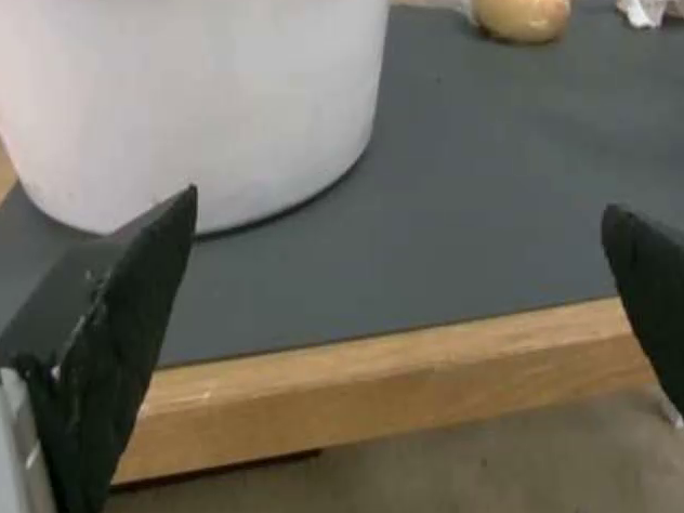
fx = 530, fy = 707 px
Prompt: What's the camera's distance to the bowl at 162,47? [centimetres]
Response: That's 18.1 centimetres.

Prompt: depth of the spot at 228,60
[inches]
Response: Maybe 7.5 inches.

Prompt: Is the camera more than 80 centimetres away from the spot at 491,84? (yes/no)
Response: No

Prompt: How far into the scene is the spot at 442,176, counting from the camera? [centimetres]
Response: Around 26.3 centimetres.

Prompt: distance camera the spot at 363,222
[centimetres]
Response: Maybe 23.8 centimetres.

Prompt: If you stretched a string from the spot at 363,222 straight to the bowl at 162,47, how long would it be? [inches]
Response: roughly 4.0 inches

